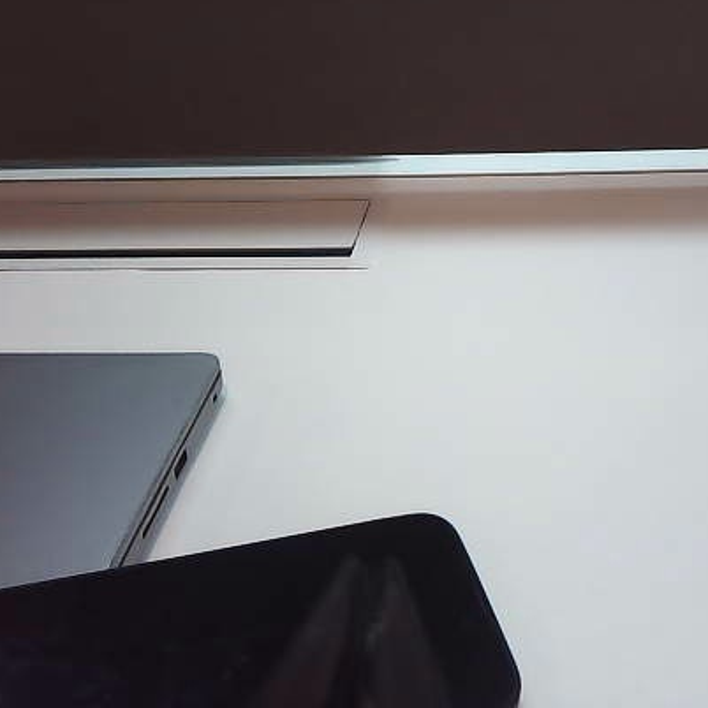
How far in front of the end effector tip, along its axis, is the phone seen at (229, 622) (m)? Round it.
about 0.10 m
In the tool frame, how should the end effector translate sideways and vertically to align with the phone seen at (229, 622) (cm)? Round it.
left: 6 cm; down: 14 cm
